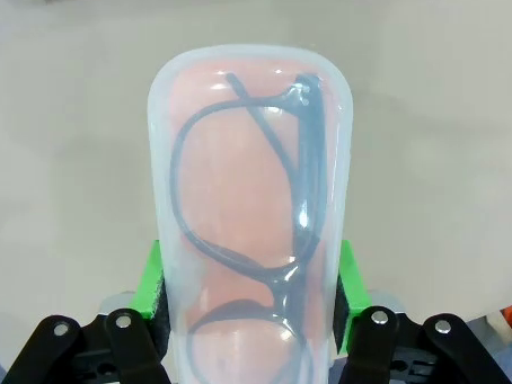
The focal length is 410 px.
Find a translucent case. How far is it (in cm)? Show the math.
Pixel: (250, 217)
Opposite edges: (158, 225), (343, 223)
Span in pixels = sqrt((343 - 158)^2 + (225 - 223)^2) = 185 px
Actual span: about 5.6 cm
Distance from the camera = focal length * actual span / span in pixels = 410 * 5.6 / 185 = 12.4 cm
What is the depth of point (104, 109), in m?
0.276
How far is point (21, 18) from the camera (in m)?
0.248
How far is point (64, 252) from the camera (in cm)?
30.5
